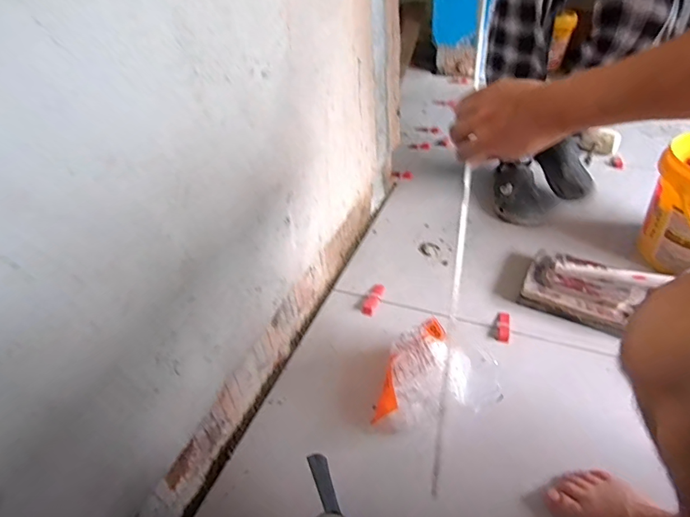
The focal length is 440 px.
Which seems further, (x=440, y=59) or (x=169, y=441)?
(x=440, y=59)

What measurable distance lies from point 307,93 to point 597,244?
78.1 cm

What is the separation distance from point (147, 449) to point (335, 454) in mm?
264

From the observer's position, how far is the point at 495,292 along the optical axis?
91.1cm

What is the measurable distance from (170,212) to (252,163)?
148 mm

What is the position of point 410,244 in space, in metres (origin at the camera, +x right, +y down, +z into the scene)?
(0.161, -0.034, 1.053)

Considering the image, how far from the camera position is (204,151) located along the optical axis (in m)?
0.508

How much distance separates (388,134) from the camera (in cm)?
109.2

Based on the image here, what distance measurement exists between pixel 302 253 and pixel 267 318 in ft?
0.436

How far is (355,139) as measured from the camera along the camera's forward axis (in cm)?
90.7

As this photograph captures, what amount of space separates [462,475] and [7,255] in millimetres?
683

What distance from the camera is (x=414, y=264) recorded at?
994 millimetres

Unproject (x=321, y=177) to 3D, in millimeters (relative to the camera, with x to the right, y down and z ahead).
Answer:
(-39, -144, 787)

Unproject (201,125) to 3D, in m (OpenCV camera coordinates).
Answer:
(-0.154, -0.145, 0.496)

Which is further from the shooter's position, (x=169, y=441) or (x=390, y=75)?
(x=390, y=75)

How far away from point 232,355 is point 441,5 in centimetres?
169.2

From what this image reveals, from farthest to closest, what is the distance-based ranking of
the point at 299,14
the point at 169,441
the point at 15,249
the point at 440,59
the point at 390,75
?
the point at 440,59
the point at 390,75
the point at 299,14
the point at 169,441
the point at 15,249

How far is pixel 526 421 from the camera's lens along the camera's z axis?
30.15 inches

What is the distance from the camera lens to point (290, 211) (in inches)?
28.05

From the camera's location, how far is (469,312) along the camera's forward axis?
86.5cm

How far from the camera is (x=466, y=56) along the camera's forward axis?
6.019 ft

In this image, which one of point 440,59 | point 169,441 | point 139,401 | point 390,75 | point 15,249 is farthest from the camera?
point 440,59

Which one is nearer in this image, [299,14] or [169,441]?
[169,441]
